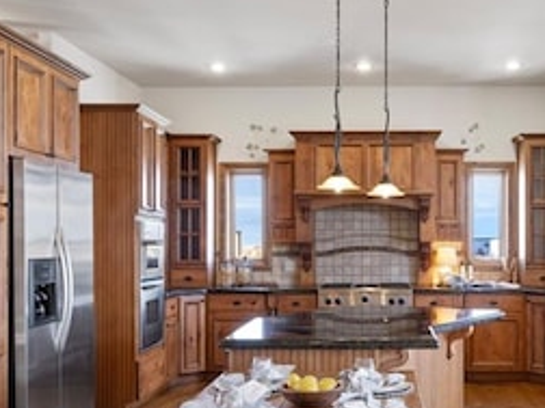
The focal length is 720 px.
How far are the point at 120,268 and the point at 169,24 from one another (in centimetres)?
193

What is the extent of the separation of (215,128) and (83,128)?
200 centimetres

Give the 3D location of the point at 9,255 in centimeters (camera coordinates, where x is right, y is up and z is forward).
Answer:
(-133, -28, 393)

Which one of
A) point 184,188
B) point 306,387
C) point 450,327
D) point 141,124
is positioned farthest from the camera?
point 184,188

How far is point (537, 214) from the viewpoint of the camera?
713 cm

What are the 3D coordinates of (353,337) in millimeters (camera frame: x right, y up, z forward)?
(413, -676, 3564)

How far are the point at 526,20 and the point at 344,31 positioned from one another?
1.37 m

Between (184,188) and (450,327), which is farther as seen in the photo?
(184,188)

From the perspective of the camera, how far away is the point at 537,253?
7.15 m

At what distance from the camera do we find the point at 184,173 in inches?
294

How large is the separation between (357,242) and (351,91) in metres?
1.60

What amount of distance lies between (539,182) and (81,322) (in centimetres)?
479

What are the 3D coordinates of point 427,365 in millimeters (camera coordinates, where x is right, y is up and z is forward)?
(904, -947, 4069)

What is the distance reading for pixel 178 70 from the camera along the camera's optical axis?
7.16 metres

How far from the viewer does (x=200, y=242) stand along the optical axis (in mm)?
7435

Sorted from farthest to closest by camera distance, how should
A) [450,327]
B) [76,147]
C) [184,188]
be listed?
[184,188] → [76,147] → [450,327]

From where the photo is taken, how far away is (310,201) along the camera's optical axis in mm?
7291

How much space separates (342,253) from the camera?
24.7ft

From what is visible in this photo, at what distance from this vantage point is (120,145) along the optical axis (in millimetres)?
6049

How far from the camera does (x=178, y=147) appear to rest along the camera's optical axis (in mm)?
7480

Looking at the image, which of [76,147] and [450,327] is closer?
[450,327]

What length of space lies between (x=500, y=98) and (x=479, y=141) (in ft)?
1.69

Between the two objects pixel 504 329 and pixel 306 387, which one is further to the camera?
pixel 504 329
